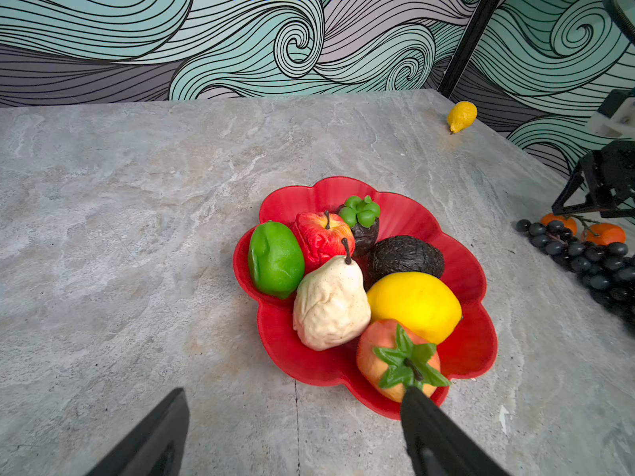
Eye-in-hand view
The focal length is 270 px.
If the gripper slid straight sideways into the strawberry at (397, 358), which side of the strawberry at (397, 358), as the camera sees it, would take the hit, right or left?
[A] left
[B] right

A

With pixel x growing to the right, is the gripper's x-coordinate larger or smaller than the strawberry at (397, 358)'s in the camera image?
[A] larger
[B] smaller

B

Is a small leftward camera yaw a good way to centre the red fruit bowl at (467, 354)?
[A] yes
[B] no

B

